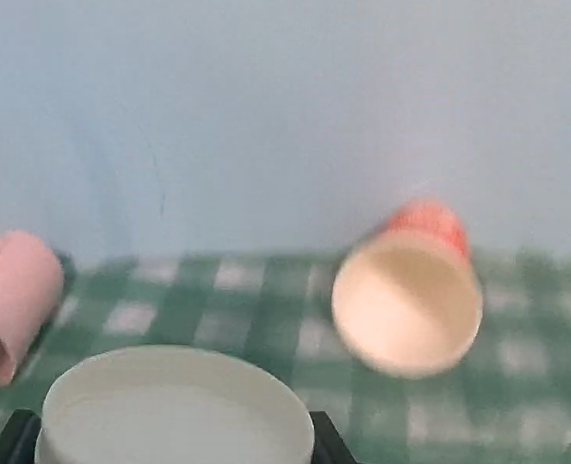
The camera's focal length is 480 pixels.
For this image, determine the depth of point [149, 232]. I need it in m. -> The camera is 0.371 m from point [149, 232].
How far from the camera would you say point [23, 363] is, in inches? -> The camera is 11.0 in from point [23, 363].
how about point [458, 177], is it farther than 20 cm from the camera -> yep
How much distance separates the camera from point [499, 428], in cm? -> 23.6 cm, roughly.
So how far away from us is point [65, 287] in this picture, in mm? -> That's 354 mm.
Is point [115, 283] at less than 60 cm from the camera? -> yep
